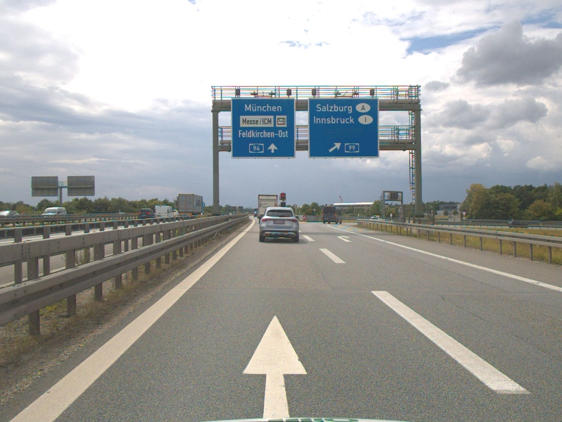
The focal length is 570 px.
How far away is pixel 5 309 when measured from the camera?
547 centimetres

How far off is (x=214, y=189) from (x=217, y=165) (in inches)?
70.2

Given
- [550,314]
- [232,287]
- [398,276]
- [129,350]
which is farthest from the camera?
[398,276]

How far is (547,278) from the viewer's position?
12.9 m

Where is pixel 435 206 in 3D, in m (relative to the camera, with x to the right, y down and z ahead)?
(11.35, -0.30, 41.65)

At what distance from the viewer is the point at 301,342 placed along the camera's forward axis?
6495mm

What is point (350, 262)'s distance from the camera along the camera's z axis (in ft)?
55.0

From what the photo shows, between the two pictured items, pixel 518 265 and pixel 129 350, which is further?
pixel 518 265

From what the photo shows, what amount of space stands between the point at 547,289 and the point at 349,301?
14.5ft

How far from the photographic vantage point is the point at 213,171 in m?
42.2

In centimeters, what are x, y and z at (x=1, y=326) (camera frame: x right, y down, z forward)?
(-262, 103, 533)

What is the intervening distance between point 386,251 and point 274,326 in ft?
48.7

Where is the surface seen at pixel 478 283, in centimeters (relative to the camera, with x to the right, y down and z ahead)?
(418, 146, 1196)

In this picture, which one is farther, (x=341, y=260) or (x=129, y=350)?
(x=341, y=260)

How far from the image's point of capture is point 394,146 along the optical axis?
42619 millimetres

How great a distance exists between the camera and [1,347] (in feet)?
21.2

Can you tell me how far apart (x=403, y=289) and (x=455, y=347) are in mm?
4736

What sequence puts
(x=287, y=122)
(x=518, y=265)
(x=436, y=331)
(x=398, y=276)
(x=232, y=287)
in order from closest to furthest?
(x=436, y=331)
(x=232, y=287)
(x=398, y=276)
(x=518, y=265)
(x=287, y=122)

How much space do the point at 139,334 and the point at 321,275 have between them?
6.75 meters

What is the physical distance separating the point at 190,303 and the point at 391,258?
10311 millimetres

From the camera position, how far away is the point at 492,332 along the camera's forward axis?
23.0 feet

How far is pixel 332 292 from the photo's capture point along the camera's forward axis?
1036cm

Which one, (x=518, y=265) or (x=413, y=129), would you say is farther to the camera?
(x=413, y=129)
